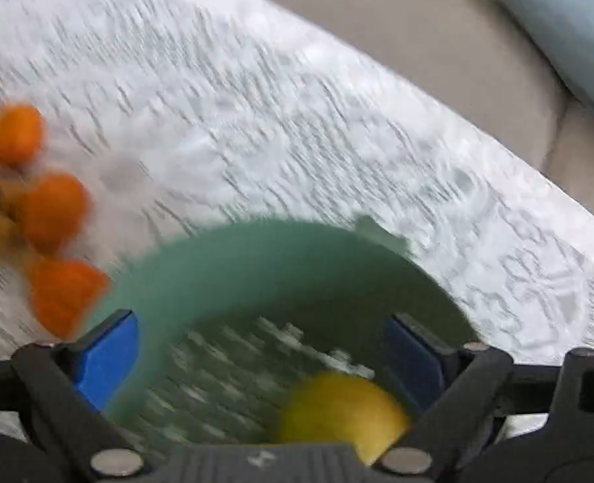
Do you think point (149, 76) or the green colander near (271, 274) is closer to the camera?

the green colander near (271, 274)

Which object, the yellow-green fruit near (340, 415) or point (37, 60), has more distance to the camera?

point (37, 60)

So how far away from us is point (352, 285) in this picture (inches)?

about 10.0 in

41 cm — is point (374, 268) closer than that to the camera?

yes

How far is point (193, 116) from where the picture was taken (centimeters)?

about 37.7 cm

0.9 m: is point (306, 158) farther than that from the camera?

no

